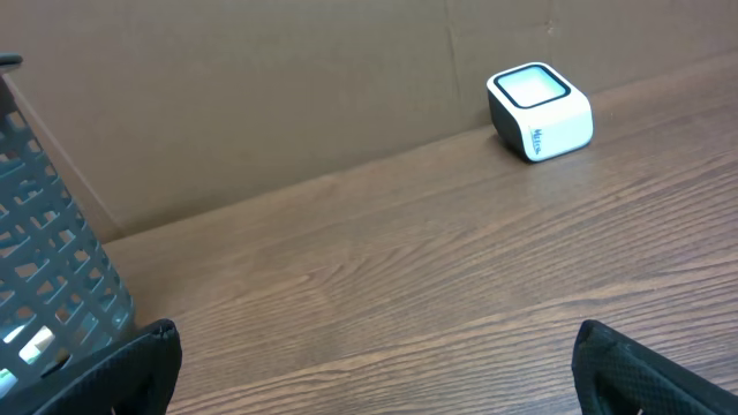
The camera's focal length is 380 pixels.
- What's the approach-axis offset to the slatted grey basket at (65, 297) from the fingertips (centimetres)? Don't use digits.
- Sixteen centimetres.
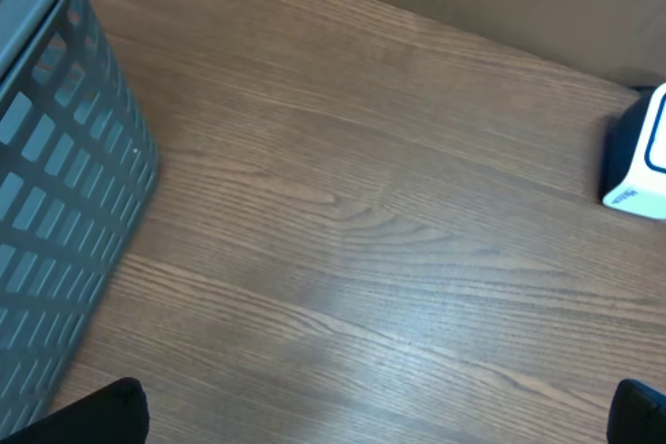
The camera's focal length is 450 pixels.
- What's the approach-axis offset to the grey slatted plastic basket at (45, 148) from the fingertips (centimetres)? Don't use digits.
- Eighteen centimetres.
